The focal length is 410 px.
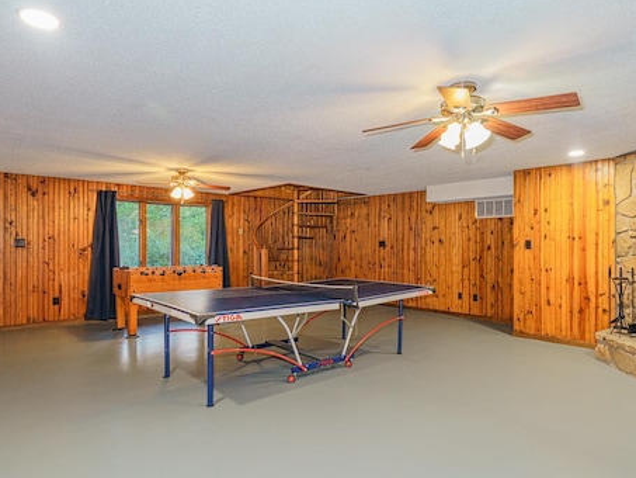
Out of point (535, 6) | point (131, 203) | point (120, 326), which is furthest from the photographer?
point (131, 203)

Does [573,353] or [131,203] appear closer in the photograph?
[573,353]

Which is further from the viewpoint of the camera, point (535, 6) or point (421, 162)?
point (421, 162)

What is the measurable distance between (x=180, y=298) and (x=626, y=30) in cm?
362

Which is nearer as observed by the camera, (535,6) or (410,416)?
(535,6)

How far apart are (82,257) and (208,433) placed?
4779mm

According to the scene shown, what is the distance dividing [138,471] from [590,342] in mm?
4825

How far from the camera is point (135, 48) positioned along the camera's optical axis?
211cm

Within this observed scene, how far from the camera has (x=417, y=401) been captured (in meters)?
3.24

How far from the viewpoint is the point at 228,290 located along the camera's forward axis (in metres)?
4.59

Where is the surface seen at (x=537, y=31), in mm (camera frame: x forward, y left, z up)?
(1845, -1008, 951)

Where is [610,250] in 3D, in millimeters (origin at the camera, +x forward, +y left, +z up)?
(4533, -3321, -134)

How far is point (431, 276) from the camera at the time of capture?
7428 millimetres

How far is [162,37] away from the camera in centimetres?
199

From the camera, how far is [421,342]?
5183 millimetres

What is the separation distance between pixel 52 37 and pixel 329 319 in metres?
5.32

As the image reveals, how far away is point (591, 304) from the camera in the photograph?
470cm

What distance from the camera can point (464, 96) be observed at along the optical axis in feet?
7.13

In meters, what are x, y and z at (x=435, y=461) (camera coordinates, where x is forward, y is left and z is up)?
(2.34, -0.68, -1.28)

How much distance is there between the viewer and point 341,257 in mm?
8986

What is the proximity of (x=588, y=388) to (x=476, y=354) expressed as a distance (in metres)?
1.25

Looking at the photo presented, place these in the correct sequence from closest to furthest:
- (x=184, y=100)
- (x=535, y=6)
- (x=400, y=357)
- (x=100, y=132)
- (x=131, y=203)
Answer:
(x=535, y=6) < (x=184, y=100) < (x=100, y=132) < (x=400, y=357) < (x=131, y=203)

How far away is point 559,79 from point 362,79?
1165 millimetres
